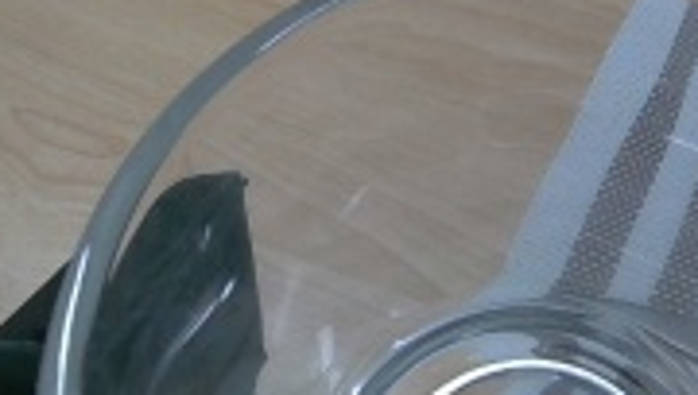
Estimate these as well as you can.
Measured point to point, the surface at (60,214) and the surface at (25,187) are 0.014 m apart.
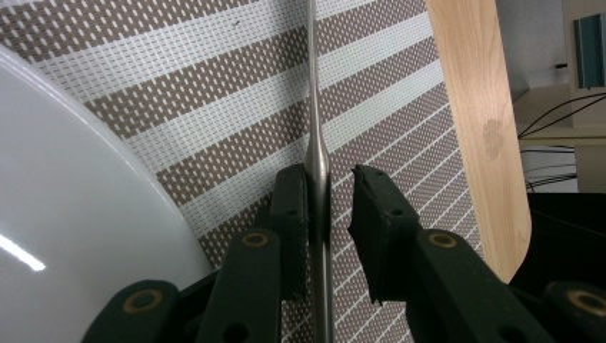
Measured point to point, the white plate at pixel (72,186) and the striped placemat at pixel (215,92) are 0.044 m apart.
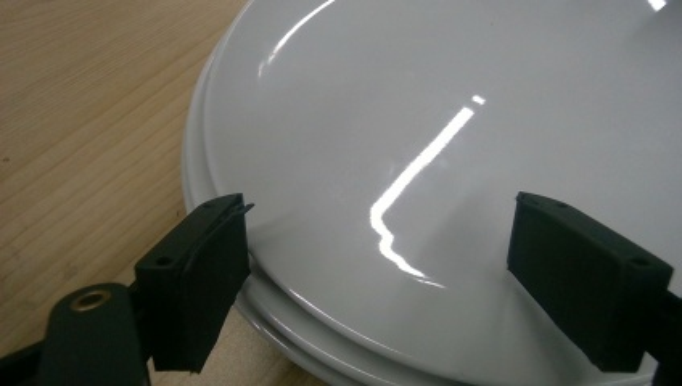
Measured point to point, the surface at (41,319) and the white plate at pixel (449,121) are 0.170 m apart.
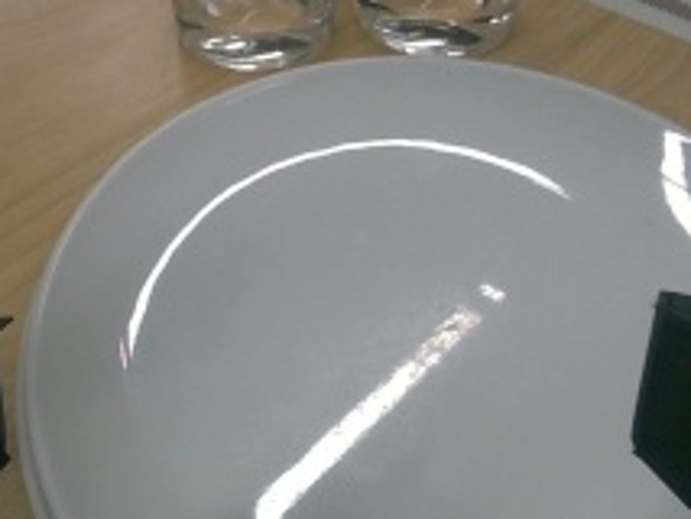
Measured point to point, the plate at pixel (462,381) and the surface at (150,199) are 0.099 m apart.
